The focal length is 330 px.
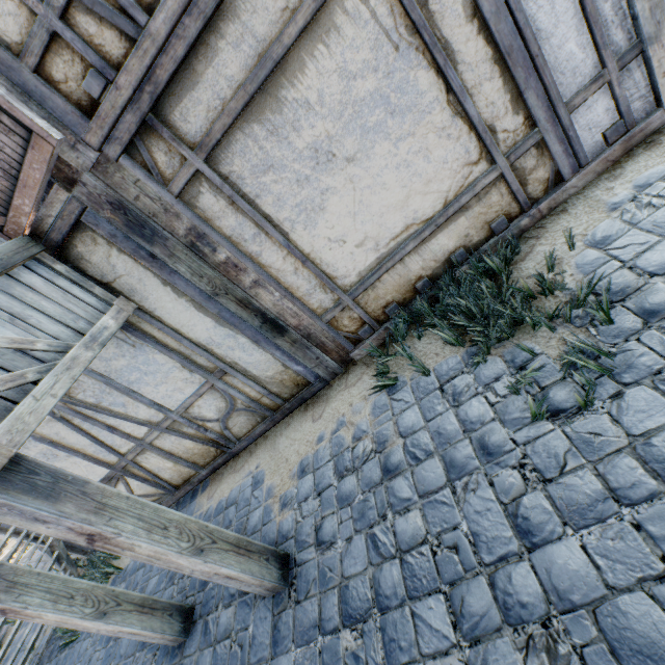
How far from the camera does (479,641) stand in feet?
5.38

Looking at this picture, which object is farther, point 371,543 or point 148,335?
point 148,335

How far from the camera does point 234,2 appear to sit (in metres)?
2.15

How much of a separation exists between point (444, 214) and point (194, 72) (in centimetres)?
221

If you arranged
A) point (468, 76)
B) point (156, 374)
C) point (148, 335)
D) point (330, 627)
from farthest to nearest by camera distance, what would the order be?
point (156, 374), point (148, 335), point (468, 76), point (330, 627)

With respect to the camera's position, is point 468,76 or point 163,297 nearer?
point 468,76

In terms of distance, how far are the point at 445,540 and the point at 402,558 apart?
323mm

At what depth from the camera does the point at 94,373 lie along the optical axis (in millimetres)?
3611

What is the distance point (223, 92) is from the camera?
2.41 meters

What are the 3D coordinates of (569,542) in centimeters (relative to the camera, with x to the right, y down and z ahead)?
(115, 102, 162)

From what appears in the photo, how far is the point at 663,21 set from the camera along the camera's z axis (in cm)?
232

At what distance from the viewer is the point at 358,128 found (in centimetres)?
260

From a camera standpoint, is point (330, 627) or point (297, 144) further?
point (297, 144)

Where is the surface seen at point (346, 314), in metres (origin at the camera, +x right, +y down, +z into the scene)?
(0.15, -0.19, 3.53)

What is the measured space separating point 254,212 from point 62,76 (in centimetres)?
150

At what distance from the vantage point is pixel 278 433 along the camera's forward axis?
412cm

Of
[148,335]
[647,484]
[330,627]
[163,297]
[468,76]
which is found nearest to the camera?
[647,484]

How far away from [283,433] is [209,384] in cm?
105

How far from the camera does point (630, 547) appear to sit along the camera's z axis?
1.47 metres

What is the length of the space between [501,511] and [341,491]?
134cm

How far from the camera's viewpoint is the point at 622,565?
4.76ft

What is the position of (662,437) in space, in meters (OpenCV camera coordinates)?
(1.59, 0.51, 1.60)

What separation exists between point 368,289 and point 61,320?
259 cm
